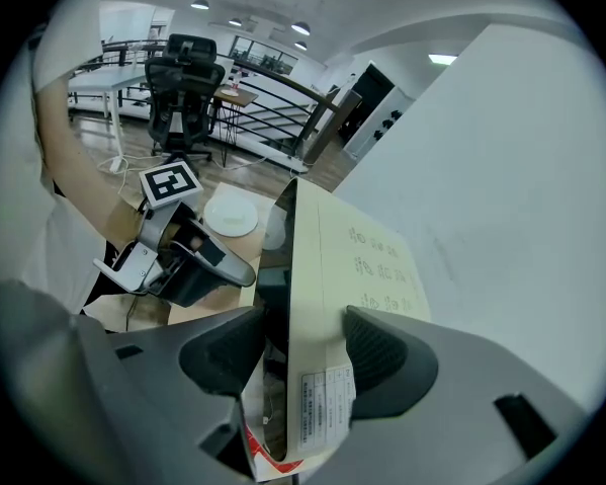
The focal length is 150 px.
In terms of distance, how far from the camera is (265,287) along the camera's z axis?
11.7 cm

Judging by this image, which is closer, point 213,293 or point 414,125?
point 213,293

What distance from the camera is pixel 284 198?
0.137 meters

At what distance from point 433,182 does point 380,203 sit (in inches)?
9.61

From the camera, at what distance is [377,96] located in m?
2.715

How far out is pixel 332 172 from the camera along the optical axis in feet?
8.748

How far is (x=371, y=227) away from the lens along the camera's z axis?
14.6cm

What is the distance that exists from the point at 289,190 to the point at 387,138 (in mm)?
860

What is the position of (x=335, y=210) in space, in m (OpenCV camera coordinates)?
(0.029, -0.029, 0.135)

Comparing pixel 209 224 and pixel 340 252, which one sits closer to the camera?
pixel 340 252

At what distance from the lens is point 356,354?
0.079 m

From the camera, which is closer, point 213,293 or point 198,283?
point 198,283

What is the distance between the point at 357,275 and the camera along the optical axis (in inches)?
4.61

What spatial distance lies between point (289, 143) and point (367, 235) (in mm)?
2365

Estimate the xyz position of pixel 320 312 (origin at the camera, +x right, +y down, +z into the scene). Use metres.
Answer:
(0.011, 0.046, 0.096)

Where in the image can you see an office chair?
[185,88]

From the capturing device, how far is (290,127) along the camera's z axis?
5.827 feet

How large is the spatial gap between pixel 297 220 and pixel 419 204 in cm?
55.9
